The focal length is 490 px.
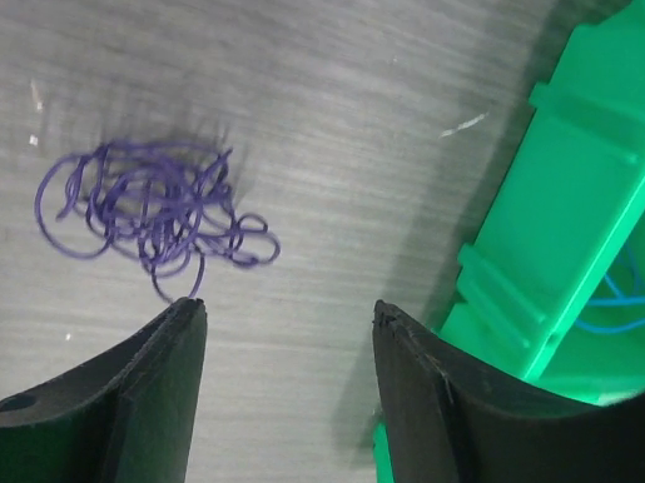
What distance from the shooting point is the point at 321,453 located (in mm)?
349

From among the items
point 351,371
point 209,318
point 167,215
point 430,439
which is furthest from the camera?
point 351,371

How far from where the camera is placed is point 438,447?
84mm

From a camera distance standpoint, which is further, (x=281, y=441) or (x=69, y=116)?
(x=281, y=441)

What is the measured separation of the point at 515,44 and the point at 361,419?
0.250 m

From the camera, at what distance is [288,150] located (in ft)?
0.730

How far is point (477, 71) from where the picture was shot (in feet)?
0.753

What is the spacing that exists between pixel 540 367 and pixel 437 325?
91 millimetres

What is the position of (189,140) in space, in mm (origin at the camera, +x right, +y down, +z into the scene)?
(-56, -43, 207)

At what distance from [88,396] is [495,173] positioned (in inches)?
9.23

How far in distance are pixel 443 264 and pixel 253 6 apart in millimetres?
172

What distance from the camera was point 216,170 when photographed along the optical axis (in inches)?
8.54

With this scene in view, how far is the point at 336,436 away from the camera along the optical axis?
343mm

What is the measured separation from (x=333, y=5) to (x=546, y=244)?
13.9cm

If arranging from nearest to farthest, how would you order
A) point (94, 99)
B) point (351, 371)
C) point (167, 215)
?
1. point (94, 99)
2. point (167, 215)
3. point (351, 371)

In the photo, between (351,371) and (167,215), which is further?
(351,371)

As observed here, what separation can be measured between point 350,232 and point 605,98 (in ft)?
0.408

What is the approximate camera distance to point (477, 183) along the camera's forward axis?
10.34 inches

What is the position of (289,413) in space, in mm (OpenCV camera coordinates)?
(-21, 112, 317)

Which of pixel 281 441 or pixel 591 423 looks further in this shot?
pixel 281 441

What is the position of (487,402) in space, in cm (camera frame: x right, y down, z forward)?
(2.4, 2.4, 7.3)

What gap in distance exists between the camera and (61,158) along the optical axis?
0.195m

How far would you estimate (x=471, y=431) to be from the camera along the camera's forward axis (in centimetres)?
7.0
